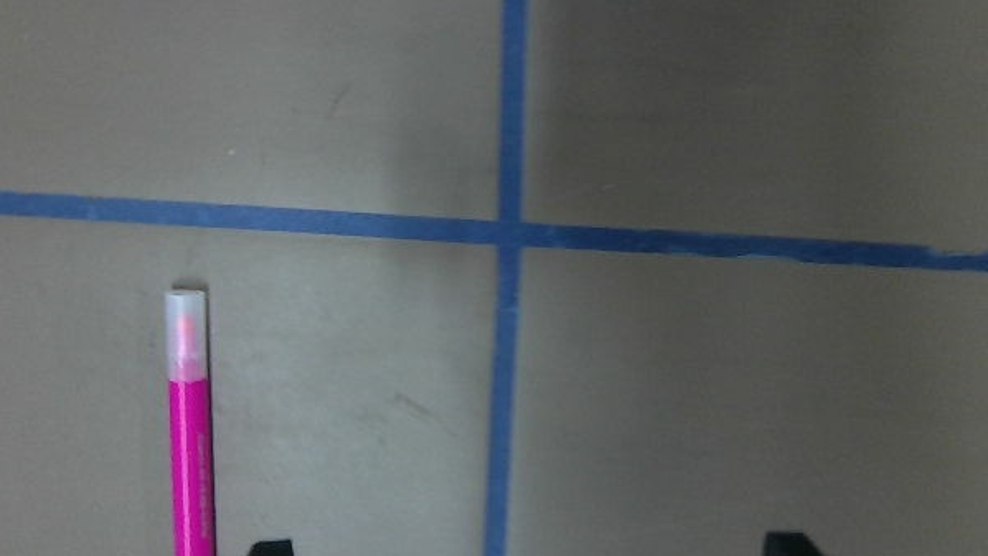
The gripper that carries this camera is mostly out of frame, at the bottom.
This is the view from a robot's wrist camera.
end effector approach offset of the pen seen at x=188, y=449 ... 0.139 meters
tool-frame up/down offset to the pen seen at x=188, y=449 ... 0.025 meters down
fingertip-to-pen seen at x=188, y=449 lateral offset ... 0.121 meters left
